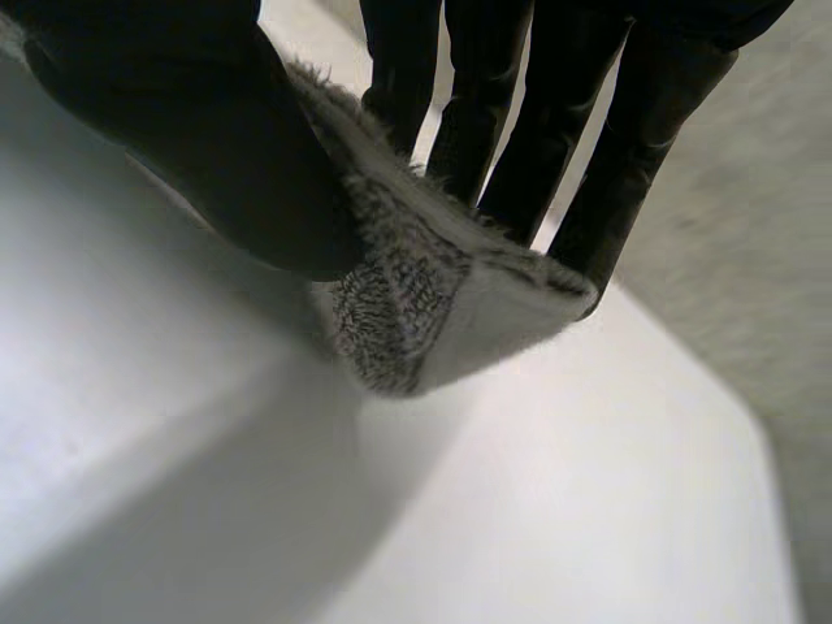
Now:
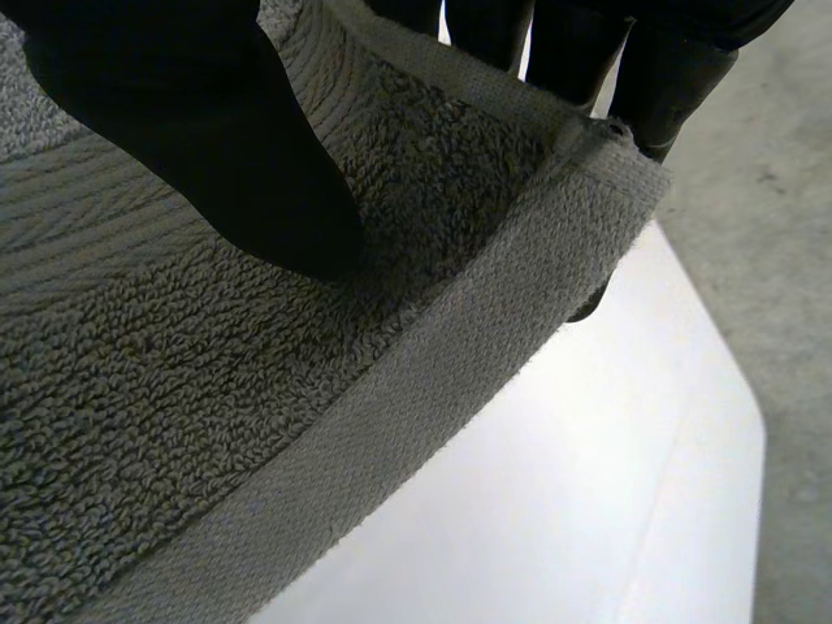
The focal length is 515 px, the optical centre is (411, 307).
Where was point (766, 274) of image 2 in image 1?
[715, 300]
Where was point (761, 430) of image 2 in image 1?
[760, 435]
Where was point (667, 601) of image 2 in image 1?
[715, 599]
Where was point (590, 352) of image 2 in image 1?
[585, 399]
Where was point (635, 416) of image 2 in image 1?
[639, 444]
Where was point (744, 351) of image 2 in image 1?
[721, 368]
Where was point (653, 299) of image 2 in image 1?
[627, 343]
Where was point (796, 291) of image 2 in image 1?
[743, 307]
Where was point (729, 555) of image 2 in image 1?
[763, 551]
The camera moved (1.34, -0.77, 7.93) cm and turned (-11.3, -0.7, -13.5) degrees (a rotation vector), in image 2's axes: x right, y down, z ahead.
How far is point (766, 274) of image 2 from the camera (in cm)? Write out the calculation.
Match in image 1: (715, 300)
Lens distortion: small
With the camera's turn undone = (715, 300) rotated by (11.3, 0.7, 13.5) degrees = (731, 271)
Disparity in x = 731 - 766 = -35 px
Pixels from centre = 731 - 411 = 320 px
Depth = (focal length * move right - pixels from centre * move ahead) / disparity = (515 * 1.34 - 320 * 7.93) / (-35) = (690.1 - 2537.6) / (-35) = -1847.5 / (-35) = 52.8 cm
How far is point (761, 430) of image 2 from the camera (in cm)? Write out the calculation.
Match in image 1: (760, 435)
Lens distortion: small
With the camera's turn undone = (760, 435) rotated by (11.3, 0.7, 13.5) degrees = (727, 407)
Disparity in x = 727 - 761 = -34 px
Pixels from centre = 727 - 411 = 316 px
Depth = (focal length * move right - pixels from centre * move ahead) / disparity = (515 * 1.34 - 316 * 7.93) / (-34) = (690.1 - 2505.88) / (-34) = -1815.78 / (-34) = 53.4 cm
